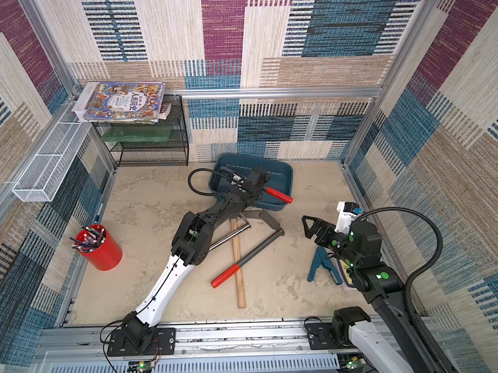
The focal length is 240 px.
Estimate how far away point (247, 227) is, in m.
0.961
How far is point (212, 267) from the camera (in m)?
0.904
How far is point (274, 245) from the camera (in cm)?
95.2
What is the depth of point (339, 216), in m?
0.682
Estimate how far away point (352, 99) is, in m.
1.016
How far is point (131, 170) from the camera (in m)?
1.231
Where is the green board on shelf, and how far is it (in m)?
(115, 133), 1.012 m
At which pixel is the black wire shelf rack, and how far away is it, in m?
(170, 153), 1.216 m
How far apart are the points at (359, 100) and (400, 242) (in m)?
0.585
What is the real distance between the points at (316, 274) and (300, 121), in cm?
65.3
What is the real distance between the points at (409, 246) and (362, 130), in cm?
52.1
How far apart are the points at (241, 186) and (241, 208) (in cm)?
10.4
